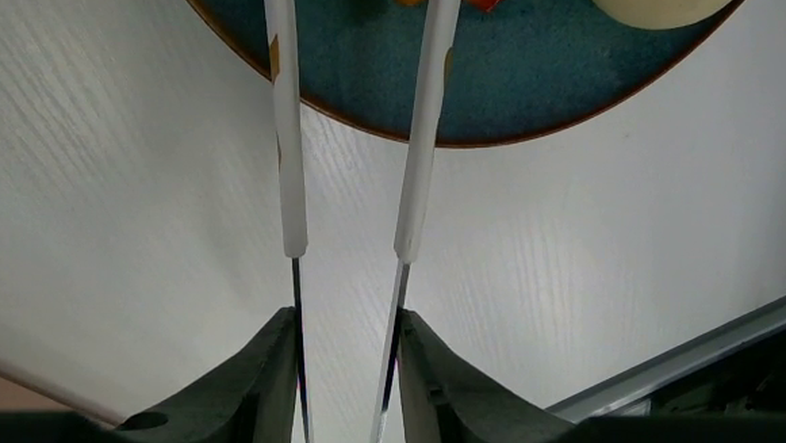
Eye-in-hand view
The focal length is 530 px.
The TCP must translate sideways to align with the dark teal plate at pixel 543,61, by 6 cm right.
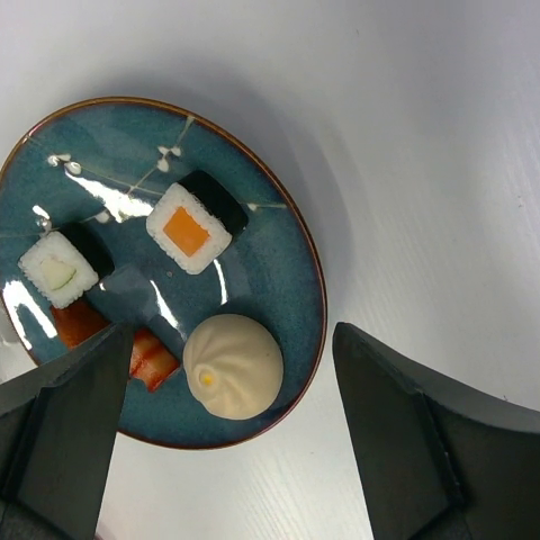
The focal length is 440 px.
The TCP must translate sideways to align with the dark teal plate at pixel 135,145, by 5 cm left.
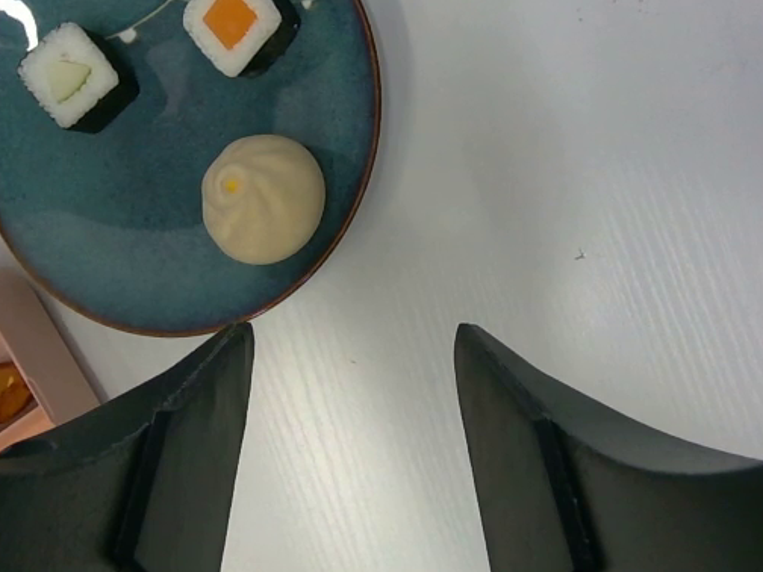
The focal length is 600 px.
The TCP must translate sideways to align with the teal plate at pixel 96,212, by 13 cm left.
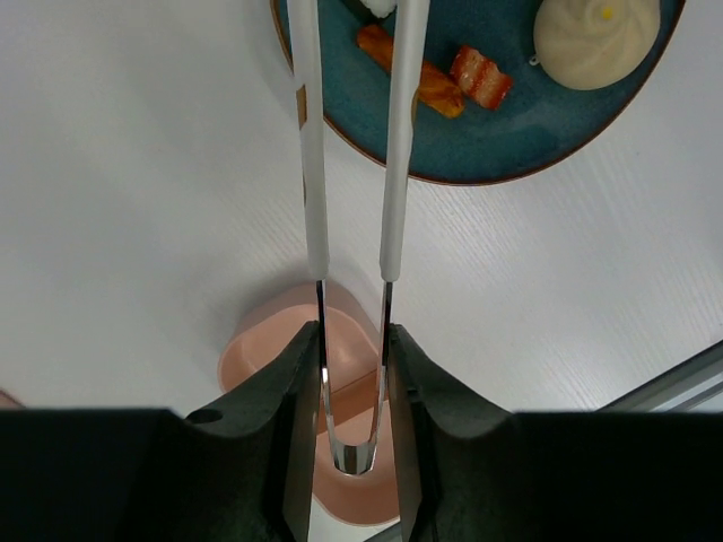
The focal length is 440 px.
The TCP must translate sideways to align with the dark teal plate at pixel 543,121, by 11 cm right.
